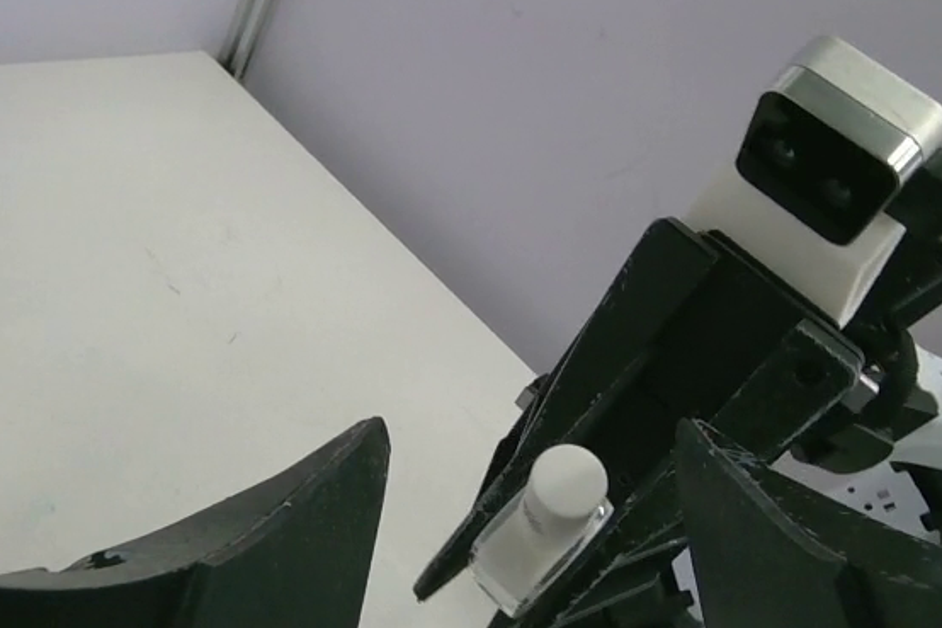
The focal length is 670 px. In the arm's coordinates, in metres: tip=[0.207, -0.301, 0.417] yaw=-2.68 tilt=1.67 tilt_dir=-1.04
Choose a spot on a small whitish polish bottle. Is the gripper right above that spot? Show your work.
Small whitish polish bottle: pixel (543, 528)
Going straight down, the gripper lands: below the image
Offset right in the image ≈ 0.009 m
Offset up in the image ≈ -0.017 m (measured in the arm's xy plane; from this camera angle, the point appears above the landing spot)
Image right, in the arm's axes = (cos(yaw), sin(yaw)) = (cos(-2.68), sin(-2.68)) = (-0.895, -0.445)
Image up, in the arm's axes = (-sin(yaw), cos(yaw)) = (0.445, -0.895)
Move = offset right × image right + offset up × image up = 0.009 × (-0.895, -0.445) + (-0.017) × (0.445, -0.895) = (-0.016, 0.011) m
Goal = tip + move = (0.207, -0.301) + (-0.016, 0.011) = (0.191, -0.290) m
Distance to move = √((-0.016)² + 0.011²) = 0.019 m
Lined up (within 0.02 m)? 0.019 < 0.02, so yes
